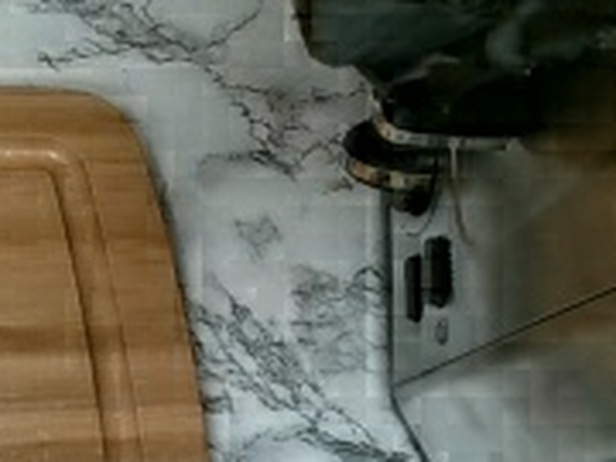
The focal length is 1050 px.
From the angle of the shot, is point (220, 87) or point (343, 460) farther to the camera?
point (220, 87)

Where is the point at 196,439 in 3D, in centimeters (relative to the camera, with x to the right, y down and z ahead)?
(-2.8, 5.2, 26.1)

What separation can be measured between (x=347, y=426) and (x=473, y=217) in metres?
0.088

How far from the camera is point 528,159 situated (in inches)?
7.91

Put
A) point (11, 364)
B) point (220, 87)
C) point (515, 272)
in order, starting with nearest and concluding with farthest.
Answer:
point (515, 272) < point (11, 364) < point (220, 87)

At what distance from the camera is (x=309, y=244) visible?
0.302m

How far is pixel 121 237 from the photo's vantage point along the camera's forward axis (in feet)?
0.892

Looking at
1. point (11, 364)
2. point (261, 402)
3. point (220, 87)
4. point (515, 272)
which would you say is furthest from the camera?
point (220, 87)

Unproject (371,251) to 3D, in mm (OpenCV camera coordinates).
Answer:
(18, 6, 306)

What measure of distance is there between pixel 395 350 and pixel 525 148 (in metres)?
0.081

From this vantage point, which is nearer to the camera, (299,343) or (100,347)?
(100,347)

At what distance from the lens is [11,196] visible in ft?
0.879

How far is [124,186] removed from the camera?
27.6 cm

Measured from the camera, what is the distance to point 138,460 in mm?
258

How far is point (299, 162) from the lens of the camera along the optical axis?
1.013ft

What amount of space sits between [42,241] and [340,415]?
94 millimetres

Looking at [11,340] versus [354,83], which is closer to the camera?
[11,340]

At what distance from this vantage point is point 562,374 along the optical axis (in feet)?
0.636

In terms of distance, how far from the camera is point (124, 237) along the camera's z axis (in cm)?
27.2

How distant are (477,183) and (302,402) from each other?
9.3 centimetres

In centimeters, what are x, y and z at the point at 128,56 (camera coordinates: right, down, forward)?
(-5.2, -5.1, 30.5)

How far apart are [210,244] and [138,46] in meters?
0.063

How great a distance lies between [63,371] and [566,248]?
0.131m
